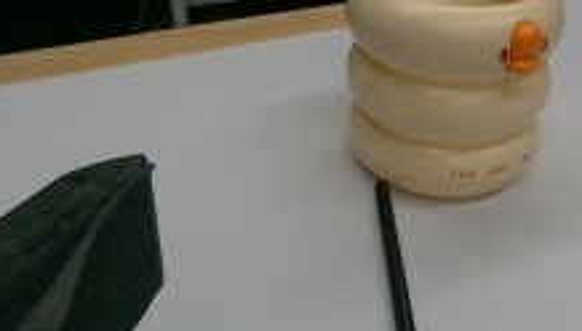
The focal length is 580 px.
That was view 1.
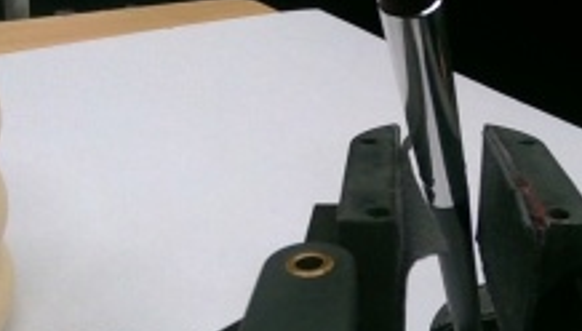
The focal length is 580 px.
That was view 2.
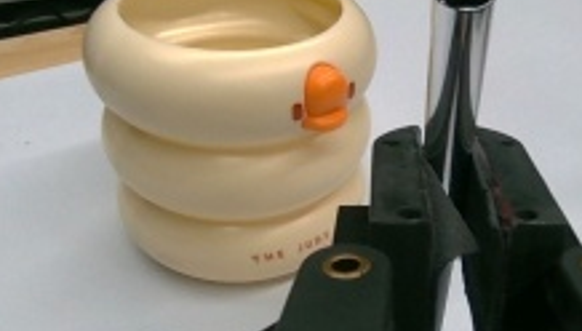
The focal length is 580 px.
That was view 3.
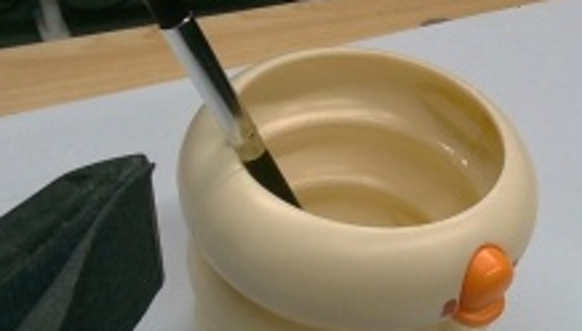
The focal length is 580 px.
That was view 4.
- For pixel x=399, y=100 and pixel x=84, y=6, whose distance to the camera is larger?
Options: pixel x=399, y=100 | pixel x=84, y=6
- pixel x=84, y=6
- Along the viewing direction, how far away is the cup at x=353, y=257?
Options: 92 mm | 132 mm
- 132 mm
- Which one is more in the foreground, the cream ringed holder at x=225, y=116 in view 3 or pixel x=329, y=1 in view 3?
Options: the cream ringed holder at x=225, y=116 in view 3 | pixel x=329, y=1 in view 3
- the cream ringed holder at x=225, y=116 in view 3
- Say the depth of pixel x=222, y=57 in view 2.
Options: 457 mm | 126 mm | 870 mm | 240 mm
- 457 mm
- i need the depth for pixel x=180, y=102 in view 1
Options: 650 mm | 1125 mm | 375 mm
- 375 mm
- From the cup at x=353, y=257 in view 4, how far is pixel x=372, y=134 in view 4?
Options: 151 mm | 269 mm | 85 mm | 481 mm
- 85 mm
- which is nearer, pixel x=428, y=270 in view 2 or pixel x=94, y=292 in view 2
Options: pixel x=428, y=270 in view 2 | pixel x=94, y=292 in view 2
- pixel x=94, y=292 in view 2
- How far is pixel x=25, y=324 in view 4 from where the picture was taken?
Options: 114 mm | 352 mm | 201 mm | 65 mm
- 65 mm
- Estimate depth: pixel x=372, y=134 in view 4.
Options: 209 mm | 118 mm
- 209 mm
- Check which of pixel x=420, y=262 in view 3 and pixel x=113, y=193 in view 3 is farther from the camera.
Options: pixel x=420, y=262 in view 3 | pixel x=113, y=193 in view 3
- pixel x=113, y=193 in view 3
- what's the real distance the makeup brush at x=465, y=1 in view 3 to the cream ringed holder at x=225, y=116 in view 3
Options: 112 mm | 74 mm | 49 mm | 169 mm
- 112 mm
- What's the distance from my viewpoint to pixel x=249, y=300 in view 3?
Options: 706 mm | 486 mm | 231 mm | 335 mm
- 231 mm
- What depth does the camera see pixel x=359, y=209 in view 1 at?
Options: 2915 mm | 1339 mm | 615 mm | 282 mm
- 282 mm
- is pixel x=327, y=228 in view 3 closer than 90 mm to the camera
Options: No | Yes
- No
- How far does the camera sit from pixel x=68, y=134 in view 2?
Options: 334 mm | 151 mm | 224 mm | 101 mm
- 334 mm
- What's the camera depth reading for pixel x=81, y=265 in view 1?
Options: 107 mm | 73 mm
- 73 mm
